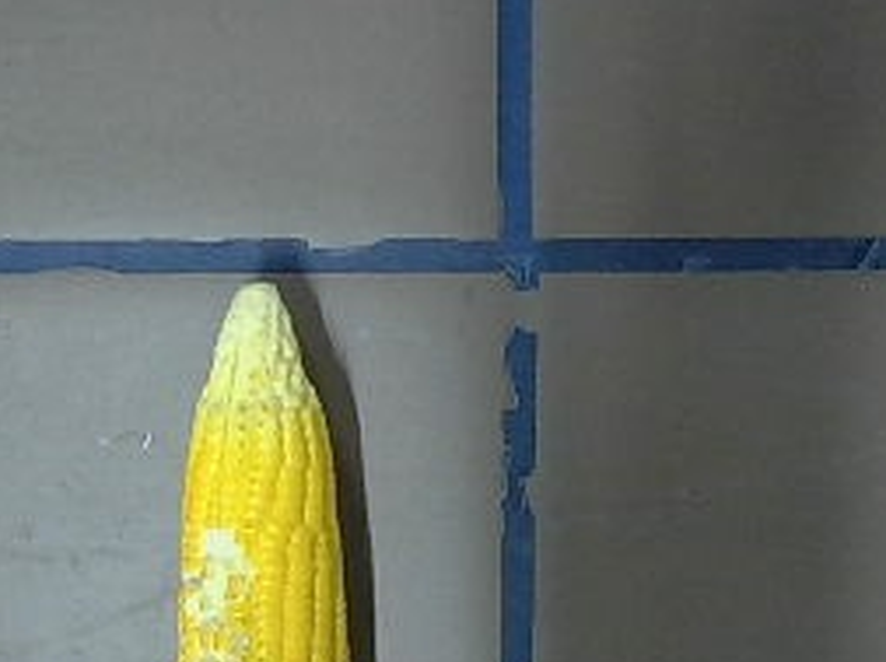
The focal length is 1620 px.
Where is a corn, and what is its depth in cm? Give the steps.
Location: (260, 548)
Endpoints: (180, 598), (344, 598)
Size in the image = 344 - 180 = 164 px
Actual size: about 4.7 cm
Depth = focal length * actual size / size in the image = 1620 * 4.7 / 164 = 46.4 cm
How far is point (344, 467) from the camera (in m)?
0.494
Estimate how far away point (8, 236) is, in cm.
48.5
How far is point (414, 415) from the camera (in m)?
0.491
